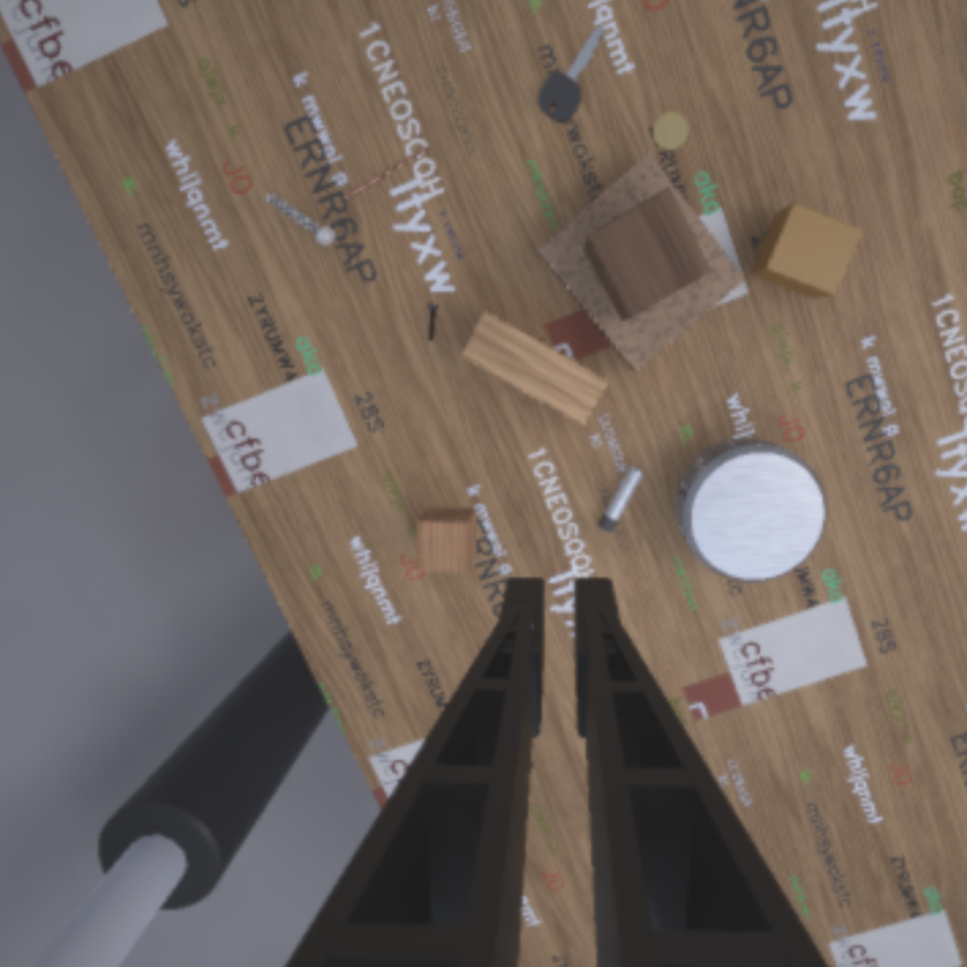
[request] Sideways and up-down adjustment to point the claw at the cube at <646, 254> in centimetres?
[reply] 4.2 centimetres to the right / 10.5 centimetres up.
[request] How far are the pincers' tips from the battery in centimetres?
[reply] 22.9 centimetres.
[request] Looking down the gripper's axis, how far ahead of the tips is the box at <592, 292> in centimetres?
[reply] 21.3 centimetres.
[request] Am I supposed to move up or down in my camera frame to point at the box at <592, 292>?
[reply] Up.
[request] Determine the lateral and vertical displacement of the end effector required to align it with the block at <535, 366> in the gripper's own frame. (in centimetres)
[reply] 1.4 centimetres to the left / 4.9 centimetres up.
